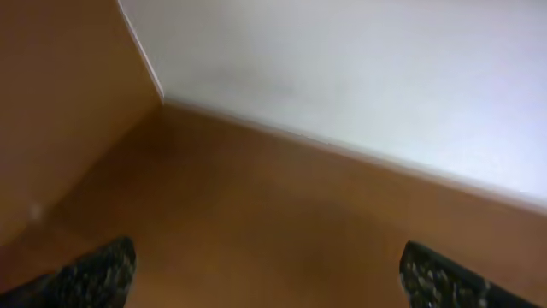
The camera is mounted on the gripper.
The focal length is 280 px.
the white wall @ column 385, row 78 depth from viewpoint (metres): 0.487
lens-to-point at column 457, row 256 distance (metres): 0.497
Euclidean distance the point at column 69, row 59 to the point at column 146, row 92 (metres): 0.217
dist the white wall @ column 385, row 78 to the point at column 457, row 256 (metres): 0.347
nearer the camera, the point at column 146, row 92 or the point at column 209, row 252: point at column 209, row 252
the point at column 69, row 59 distance from viewpoint (metres): 0.568
depth at the point at column 361, row 206 (metres): 0.571
farther of the point at column 410, row 285 and the point at column 383, row 50: point at column 383, row 50
